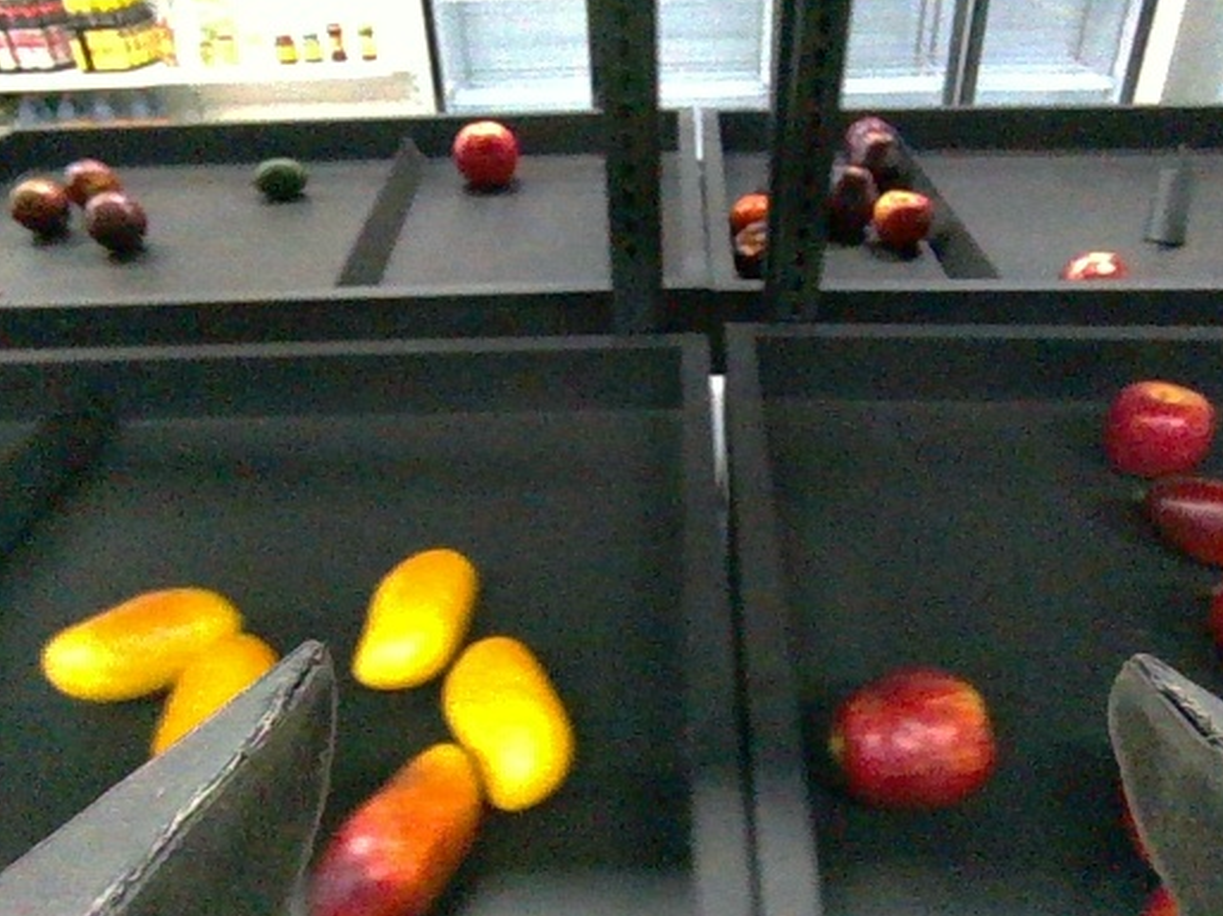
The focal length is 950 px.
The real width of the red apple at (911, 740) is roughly eighty-eight millimetres.
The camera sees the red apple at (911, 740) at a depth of five hundred eighteen millimetres.
